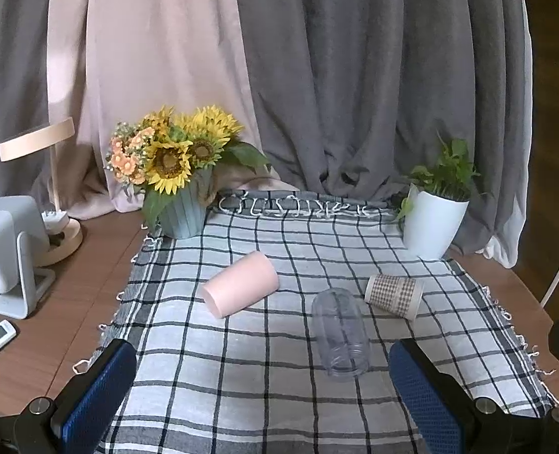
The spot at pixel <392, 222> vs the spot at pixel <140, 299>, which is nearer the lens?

The spot at pixel <140, 299>.

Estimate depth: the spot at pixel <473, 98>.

21.9 inches.

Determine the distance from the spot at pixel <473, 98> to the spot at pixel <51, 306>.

38.0 inches.

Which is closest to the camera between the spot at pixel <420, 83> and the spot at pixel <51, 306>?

The spot at pixel <51, 306>.

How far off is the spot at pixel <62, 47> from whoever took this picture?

19.4 inches.

